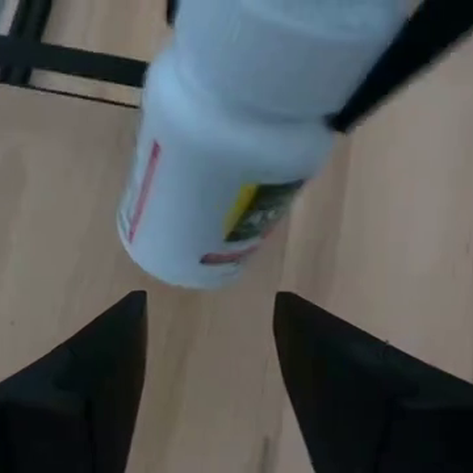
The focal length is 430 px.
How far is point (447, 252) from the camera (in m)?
0.33
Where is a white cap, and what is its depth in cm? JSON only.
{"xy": [280, 54], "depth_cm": 7.4}
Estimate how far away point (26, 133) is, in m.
0.19
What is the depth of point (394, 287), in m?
0.33
